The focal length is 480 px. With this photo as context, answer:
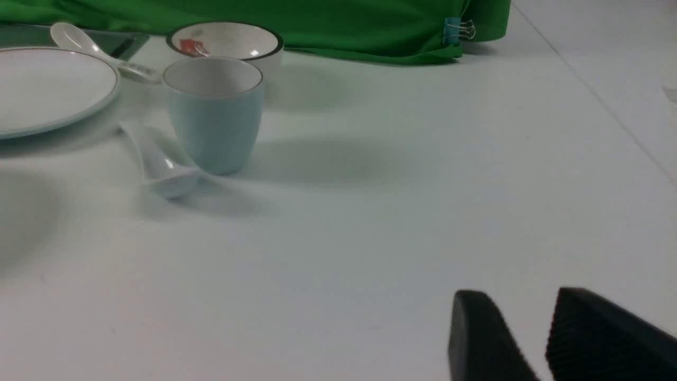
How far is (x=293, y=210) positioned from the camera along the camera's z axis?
357 millimetres

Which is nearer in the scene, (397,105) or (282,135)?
(282,135)

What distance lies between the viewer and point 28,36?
1.840 feet

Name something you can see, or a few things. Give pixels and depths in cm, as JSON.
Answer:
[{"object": "light-blue cup", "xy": [215, 114], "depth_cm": 34.0}, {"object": "plain white spoon", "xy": [158, 161], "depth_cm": 39.1}]

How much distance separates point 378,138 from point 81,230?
259 millimetres

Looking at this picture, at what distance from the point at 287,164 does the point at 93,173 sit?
149mm

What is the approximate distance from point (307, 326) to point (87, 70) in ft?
1.202

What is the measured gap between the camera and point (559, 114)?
0.536 meters

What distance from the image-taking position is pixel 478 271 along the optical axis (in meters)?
0.326

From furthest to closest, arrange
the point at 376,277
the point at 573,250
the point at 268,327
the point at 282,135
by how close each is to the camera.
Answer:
the point at 282,135, the point at 573,250, the point at 376,277, the point at 268,327

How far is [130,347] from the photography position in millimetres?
254

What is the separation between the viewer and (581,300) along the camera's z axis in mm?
100

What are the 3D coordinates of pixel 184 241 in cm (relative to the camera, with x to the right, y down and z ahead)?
(-10.9, 2.8, 32.0)

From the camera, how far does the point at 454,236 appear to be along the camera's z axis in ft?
1.153

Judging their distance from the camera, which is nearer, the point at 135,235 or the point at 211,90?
the point at 135,235

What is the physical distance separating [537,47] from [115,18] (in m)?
0.581

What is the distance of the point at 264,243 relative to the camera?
1.073 ft

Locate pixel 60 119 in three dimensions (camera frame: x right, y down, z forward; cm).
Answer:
(-23.6, -6.5, 39.5)
